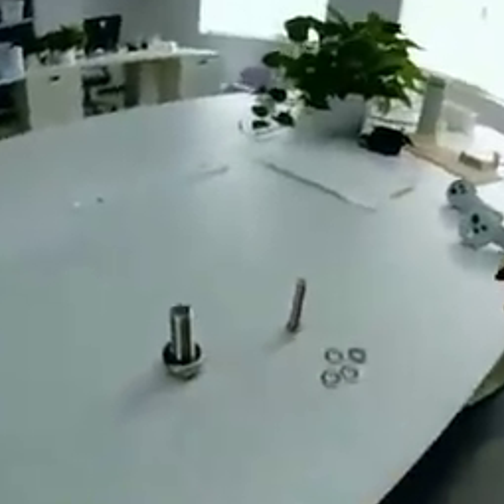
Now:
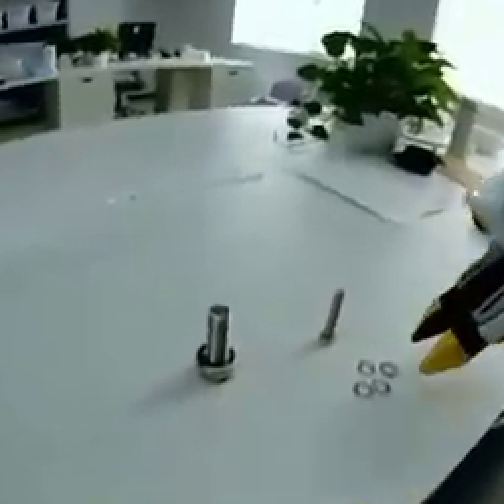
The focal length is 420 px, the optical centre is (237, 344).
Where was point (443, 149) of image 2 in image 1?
[412, 127]
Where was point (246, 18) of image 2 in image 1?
[212, 7]
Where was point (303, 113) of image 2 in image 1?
[268, 100]
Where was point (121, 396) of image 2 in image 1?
[94, 399]
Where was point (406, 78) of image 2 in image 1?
[370, 59]
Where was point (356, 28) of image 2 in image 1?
[321, 12]
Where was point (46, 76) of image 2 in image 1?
[13, 77]
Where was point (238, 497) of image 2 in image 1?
[211, 491]
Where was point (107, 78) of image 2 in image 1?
[75, 74]
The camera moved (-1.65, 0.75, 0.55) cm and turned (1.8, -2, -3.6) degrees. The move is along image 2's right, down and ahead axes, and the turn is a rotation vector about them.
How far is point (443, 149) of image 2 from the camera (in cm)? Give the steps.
Same point in image 1: (412, 127)
Lens distortion: too large to triangulate
Estimated depth ≈ 113.8 cm
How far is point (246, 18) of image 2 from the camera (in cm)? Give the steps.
Same point in image 1: (212, 7)
Lens distortion: too large to triangulate
Estimated depth ≈ 325.3 cm
